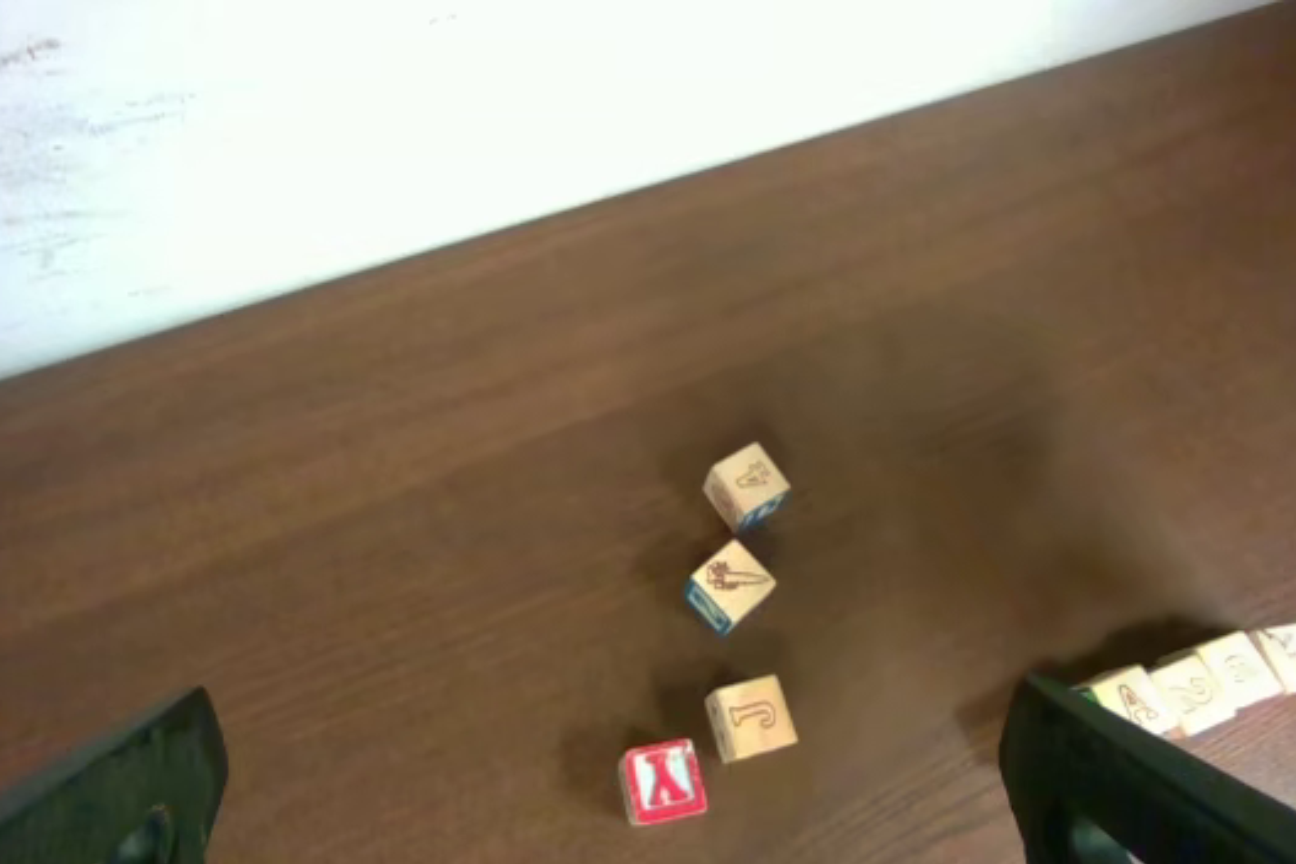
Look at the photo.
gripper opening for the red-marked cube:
3.2 cm
